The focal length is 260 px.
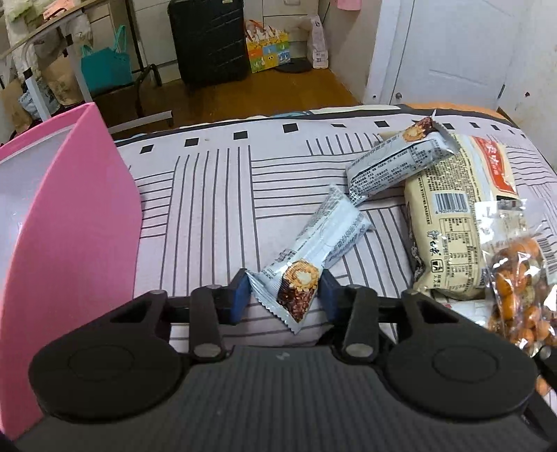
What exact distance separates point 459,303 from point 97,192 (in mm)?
247

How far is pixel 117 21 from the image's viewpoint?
0.900m

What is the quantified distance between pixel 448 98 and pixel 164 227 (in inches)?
58.40

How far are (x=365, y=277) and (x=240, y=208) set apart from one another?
0.111 m

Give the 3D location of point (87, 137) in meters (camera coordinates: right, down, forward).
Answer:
(-0.124, -0.050, 0.127)

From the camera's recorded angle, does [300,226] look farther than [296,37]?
No

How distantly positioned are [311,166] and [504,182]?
0.611 feet

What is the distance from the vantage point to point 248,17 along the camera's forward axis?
45.56 inches

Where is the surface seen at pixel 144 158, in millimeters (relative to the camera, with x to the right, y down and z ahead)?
(-152, -63, 256)

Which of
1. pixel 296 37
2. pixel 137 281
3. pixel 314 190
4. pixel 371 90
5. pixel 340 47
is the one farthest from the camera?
pixel 296 37

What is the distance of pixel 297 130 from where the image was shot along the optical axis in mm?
276

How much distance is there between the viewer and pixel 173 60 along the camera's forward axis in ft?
3.961

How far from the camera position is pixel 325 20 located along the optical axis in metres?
1.194

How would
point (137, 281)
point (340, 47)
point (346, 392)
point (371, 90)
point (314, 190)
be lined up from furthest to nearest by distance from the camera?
1. point (340, 47)
2. point (371, 90)
3. point (314, 190)
4. point (137, 281)
5. point (346, 392)

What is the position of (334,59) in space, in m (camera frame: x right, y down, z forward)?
(0.304, -0.892, 1.286)

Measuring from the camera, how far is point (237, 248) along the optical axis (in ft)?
0.617

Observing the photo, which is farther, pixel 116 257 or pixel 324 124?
pixel 324 124

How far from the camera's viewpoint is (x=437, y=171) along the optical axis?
0.566ft

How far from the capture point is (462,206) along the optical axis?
0.155 m

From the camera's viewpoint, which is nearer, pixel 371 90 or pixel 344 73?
pixel 371 90

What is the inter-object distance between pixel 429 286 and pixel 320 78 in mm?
1421

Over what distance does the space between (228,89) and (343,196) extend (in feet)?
4.144

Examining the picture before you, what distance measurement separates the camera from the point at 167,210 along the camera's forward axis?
0.211 m
